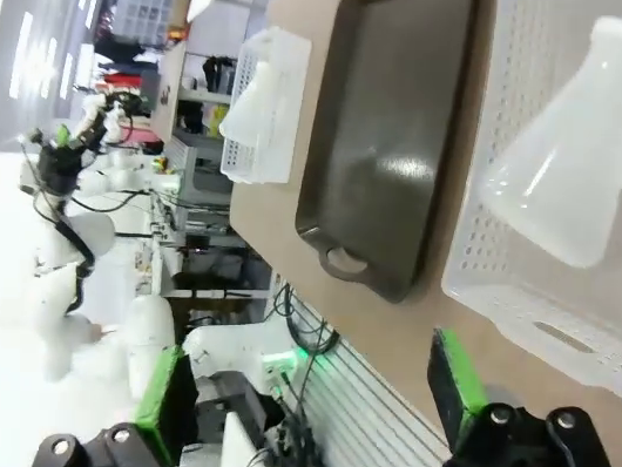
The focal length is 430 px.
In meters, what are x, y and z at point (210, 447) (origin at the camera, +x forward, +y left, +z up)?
(2.809, 0.736, -1.571)

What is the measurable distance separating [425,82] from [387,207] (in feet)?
0.507

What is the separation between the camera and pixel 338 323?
588mm

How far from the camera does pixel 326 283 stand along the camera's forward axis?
0.627 metres

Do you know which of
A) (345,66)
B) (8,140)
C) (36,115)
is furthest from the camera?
(36,115)

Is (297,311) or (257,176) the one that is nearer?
(257,176)

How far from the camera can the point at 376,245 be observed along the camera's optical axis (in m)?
0.521

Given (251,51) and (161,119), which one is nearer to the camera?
(251,51)

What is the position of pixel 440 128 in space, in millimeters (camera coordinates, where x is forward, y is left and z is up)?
(431, -138, 112)

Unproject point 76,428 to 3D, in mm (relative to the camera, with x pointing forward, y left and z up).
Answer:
(2650, 1773, -1466)

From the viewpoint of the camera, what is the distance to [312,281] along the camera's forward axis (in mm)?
666

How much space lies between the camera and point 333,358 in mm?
851

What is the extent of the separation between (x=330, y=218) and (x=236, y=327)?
1.522ft

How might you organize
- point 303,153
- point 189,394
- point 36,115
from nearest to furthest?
point 189,394
point 303,153
point 36,115

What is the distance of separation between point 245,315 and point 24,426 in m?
2.006

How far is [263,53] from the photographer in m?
0.856

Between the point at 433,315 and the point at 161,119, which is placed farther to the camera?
the point at 161,119

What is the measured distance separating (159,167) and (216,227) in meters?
0.663

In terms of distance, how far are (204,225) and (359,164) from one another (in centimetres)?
214.8

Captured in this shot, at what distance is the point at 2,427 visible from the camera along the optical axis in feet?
7.787

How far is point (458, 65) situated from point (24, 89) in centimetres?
561.6

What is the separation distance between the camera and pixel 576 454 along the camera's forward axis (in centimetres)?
7.3

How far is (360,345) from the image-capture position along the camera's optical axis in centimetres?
53.9
